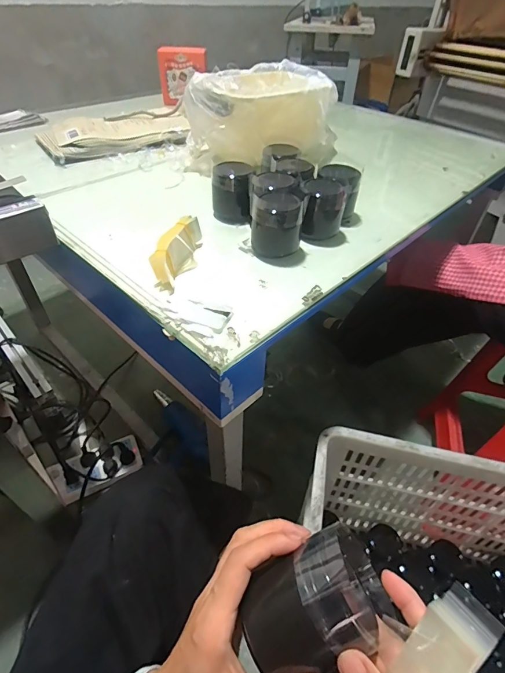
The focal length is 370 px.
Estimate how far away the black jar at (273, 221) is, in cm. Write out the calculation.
Edges: (276, 191), (276, 259)
Real span ≈ 9.3 cm
Span in the image = 259 − 191 = 68 px
Depth = focal length × real span / span in the image = 370 × 9.3 / 68 = 50.6 cm
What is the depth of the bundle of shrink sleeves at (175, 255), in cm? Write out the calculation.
Edges: (199, 225), (155, 278)
Real span ≈ 8.9 cm
Span in the image = √((199 − 155)² + (278 − 225)²) = 69 px
Depth = focal length × real span / span in the image = 370 × 8.9 / 69 = 47.7 cm
